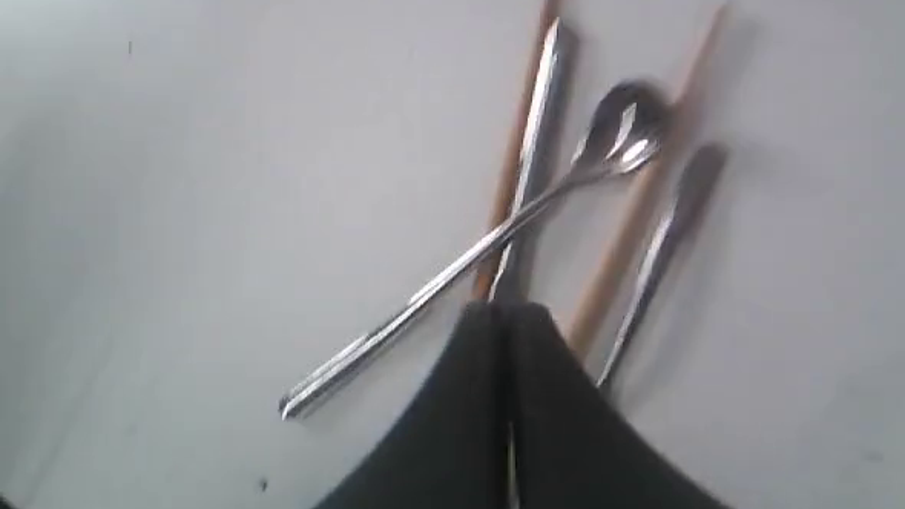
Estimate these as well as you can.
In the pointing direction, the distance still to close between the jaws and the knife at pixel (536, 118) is 0.179 meters.
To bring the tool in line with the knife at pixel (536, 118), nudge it right.
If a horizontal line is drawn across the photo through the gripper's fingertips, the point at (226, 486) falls below it.
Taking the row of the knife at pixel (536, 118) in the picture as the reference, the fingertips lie below it.
